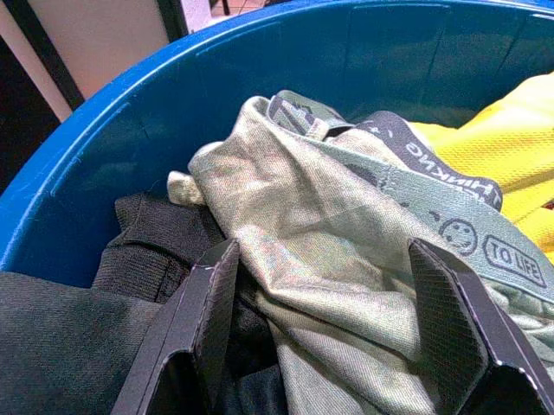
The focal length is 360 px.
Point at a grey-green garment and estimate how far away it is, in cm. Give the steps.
Position in the image: (322, 235)
Edge pixels: (263, 288), (421, 223)
Size in the image = √((421 - 263)² + (288 - 223)²) = 171 px
Actual size ≈ 5.8 cm
Distance from the camera = focal length × actual size / size in the image = 360 × 5.8 / 171 = 12.2 cm
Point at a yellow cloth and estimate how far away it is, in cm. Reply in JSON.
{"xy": [505, 146], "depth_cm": 17.1}
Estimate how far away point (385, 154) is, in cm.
15.8
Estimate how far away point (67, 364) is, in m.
0.080
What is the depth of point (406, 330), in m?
0.098
